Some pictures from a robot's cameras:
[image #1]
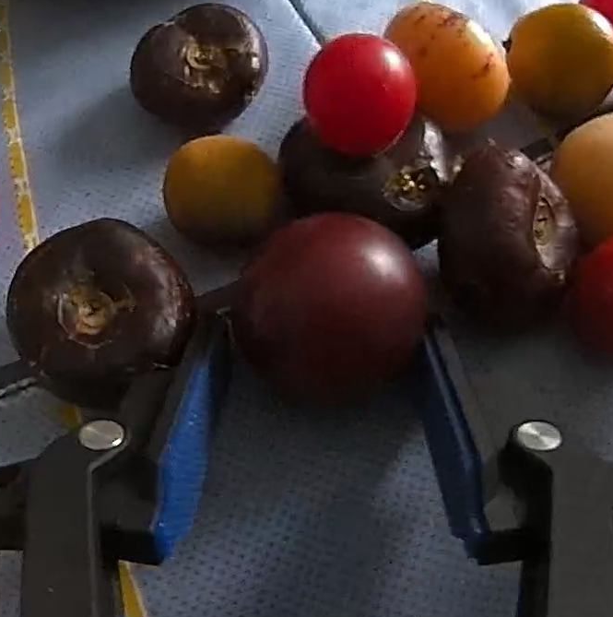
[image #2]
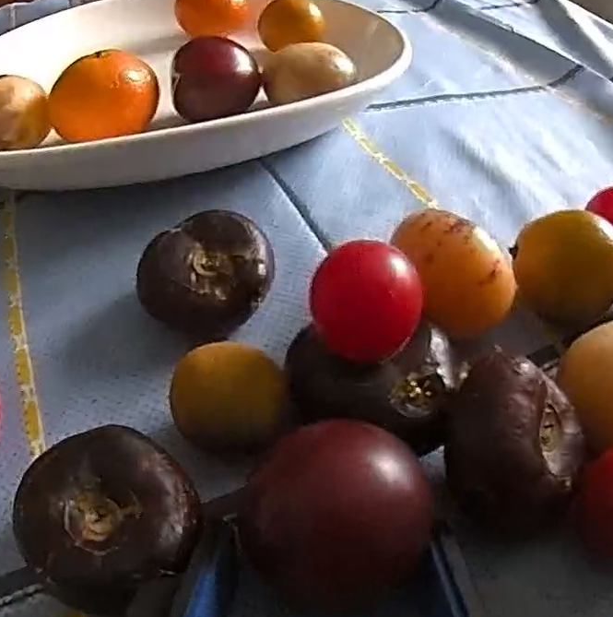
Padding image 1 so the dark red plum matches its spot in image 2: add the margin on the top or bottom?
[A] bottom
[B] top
[B] top
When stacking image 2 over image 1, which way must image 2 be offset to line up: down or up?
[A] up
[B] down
[A] up
